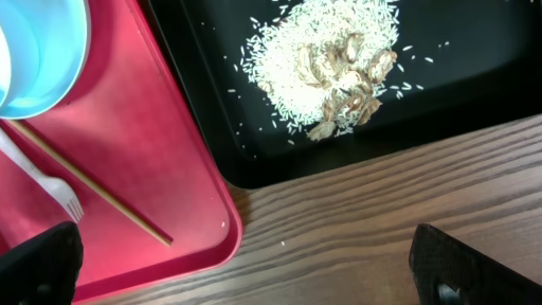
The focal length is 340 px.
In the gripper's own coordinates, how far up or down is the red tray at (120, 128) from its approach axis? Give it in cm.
down 7.8 cm

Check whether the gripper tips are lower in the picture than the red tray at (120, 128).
yes

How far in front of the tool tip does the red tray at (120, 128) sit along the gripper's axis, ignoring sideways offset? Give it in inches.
8.6 in

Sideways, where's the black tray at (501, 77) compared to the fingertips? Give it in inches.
right 7.5 in

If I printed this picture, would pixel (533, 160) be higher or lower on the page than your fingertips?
higher

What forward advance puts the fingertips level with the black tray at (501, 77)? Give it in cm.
17.3 cm

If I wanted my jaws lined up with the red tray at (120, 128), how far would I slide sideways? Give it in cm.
left 12.1 cm

